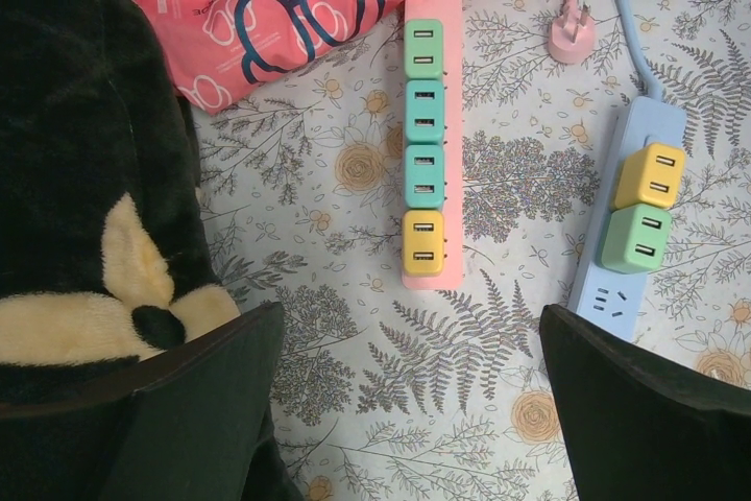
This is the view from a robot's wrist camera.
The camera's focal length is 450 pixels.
Question: Wider than 8 centimetres? I mean the yellow plug seen at [652, 171]. Return a boolean.
Answer: False

Question: Okay, the blue power strip seen at [652, 122] versus the teal plug seen at [639, 224]: which one's closer to the camera?
Answer: The teal plug.

